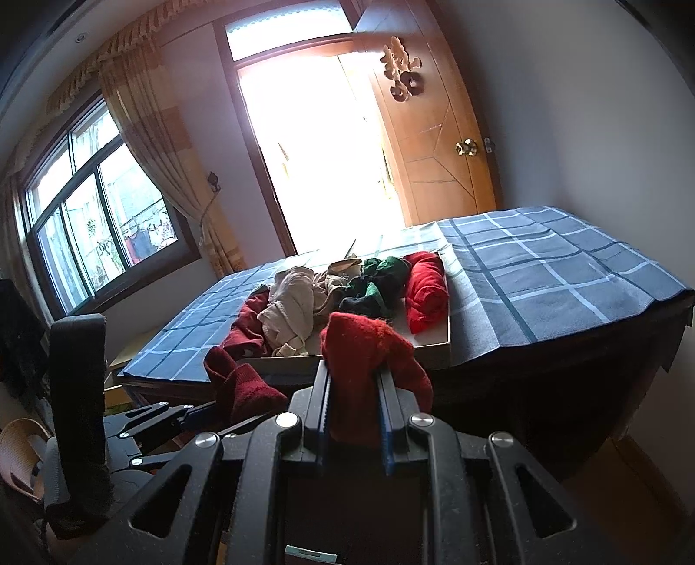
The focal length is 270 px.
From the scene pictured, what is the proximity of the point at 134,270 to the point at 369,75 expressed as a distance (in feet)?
6.591

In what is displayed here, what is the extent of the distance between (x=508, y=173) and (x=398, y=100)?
66.6 cm

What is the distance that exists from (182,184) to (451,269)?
4.805ft

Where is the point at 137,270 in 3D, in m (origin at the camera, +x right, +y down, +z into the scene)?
(-1.505, -0.202, 1.442)

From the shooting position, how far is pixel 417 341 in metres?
0.298

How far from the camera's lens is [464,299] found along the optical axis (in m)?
0.346

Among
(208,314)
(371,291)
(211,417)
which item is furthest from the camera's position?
(208,314)

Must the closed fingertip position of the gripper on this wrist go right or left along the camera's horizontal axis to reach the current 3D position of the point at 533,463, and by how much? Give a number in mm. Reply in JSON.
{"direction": "right", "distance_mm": 51}

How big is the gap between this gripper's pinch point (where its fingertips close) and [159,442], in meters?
0.154

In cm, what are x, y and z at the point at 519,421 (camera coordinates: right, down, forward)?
(19.4, 14.0, 23.7)

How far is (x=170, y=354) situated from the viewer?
47.4 centimetres

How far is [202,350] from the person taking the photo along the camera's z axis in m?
0.444

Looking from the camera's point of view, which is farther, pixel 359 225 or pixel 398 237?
pixel 359 225

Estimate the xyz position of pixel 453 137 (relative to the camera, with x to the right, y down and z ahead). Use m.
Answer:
(0.408, -0.639, 0.859)

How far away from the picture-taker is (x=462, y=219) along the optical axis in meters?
0.704

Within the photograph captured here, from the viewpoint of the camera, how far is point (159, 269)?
4.728 ft

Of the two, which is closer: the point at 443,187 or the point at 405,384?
the point at 405,384

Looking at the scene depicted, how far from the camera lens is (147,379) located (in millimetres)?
404

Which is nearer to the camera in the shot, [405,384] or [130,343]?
[405,384]

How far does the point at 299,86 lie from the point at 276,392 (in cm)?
253.9

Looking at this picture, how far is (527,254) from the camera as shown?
40.1 centimetres

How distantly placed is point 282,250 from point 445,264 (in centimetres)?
124.7

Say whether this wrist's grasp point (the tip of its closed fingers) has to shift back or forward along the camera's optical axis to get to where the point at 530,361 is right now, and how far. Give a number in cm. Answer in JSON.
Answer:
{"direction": "forward", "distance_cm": 9.8}

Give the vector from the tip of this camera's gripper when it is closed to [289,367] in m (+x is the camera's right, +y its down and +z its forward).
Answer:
(-0.073, 0.045, 0.179)

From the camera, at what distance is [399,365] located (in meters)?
0.118

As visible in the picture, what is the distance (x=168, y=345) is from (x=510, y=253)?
75.8 cm

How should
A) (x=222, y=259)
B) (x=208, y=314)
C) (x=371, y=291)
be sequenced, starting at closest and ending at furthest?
1. (x=371, y=291)
2. (x=208, y=314)
3. (x=222, y=259)
